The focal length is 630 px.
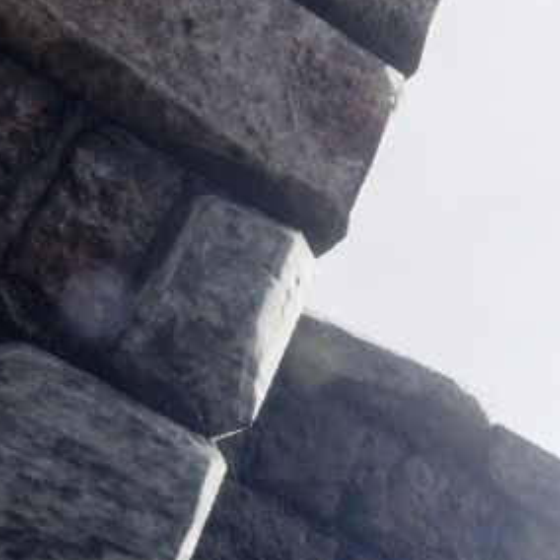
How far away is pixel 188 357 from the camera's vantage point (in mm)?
852

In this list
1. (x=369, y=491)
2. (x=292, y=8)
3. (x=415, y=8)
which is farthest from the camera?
(x=369, y=491)

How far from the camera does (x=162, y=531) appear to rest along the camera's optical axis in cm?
76

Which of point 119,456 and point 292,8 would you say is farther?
point 292,8

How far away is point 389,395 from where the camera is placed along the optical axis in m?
2.29

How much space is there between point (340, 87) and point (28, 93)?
52 cm

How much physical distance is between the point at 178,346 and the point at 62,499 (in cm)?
25

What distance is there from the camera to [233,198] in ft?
3.36

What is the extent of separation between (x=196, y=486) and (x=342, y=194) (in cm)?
53

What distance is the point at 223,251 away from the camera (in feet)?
3.08

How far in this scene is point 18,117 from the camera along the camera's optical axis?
931 millimetres

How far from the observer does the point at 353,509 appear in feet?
6.97

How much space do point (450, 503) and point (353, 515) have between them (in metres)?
0.40

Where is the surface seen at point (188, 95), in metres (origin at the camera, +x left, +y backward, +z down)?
(0.15, -1.00, -0.28)

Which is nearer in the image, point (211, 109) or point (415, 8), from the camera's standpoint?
point (211, 109)

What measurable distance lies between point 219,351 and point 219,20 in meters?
0.56

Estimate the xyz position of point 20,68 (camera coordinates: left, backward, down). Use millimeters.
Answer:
(399, -962, -320)

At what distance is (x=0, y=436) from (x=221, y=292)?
0.36 m

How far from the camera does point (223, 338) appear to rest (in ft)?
2.89

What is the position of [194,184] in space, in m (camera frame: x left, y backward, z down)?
(0.14, -1.01, -0.15)

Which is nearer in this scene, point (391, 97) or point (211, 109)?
point (211, 109)

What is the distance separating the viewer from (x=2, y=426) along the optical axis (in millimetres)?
733

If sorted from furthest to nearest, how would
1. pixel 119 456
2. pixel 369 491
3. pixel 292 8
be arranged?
1. pixel 369 491
2. pixel 292 8
3. pixel 119 456
